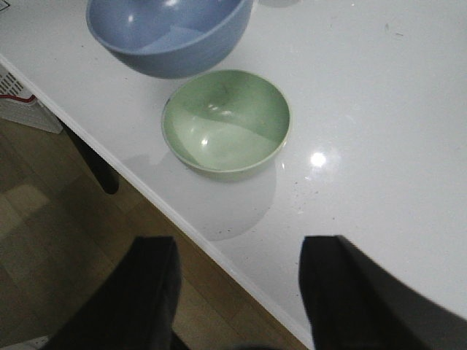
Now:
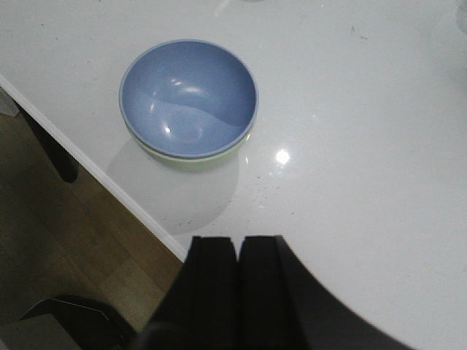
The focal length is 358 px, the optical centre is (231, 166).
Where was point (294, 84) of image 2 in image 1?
[328, 87]
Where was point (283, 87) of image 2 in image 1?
[317, 91]
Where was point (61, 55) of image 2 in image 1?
[101, 75]
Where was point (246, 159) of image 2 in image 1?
[283, 165]
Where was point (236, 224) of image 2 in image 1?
[275, 230]
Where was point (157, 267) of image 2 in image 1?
[198, 275]
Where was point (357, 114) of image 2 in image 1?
[396, 113]
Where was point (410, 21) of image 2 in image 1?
[447, 13]
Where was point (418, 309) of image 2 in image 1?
out of view
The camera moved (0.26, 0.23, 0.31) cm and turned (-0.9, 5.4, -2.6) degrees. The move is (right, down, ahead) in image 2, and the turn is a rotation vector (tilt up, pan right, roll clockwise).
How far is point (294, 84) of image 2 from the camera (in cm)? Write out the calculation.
Same point in image 1: (328, 87)
Lens distortion: small
Corrected for the turn = (328, 87) rotated by (0.9, -5.4, 2.6) degrees = (296, 86)
Parallax in x = 296 − 294 = 2 px, too small to triangulate
Depth by eye ≈ 46.4 cm
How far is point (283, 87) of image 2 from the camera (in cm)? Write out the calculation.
Same point in image 1: (317, 91)
Lens distortion: small
Corrected for the turn = (317, 91) rotated by (0.9, -5.4, 2.6) degrees = (286, 90)
Parallax in x = 286 − 283 = 3 px, too small to triangulate
Depth by eye ≈ 46.1 cm
